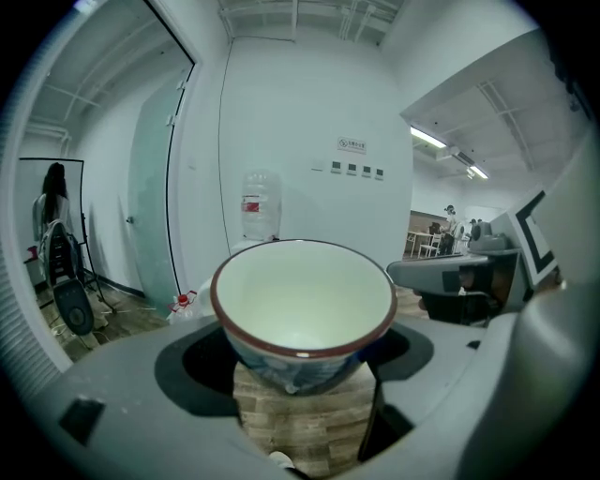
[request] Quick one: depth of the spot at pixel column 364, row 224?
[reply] 1.184 m.
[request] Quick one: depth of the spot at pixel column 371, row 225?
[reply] 1.194 m.
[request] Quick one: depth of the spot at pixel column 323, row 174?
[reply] 1.070 m.
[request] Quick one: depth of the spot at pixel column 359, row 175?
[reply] 1.094 m.
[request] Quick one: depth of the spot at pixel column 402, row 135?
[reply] 1.039 m.
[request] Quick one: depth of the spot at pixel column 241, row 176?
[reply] 1.004 m.
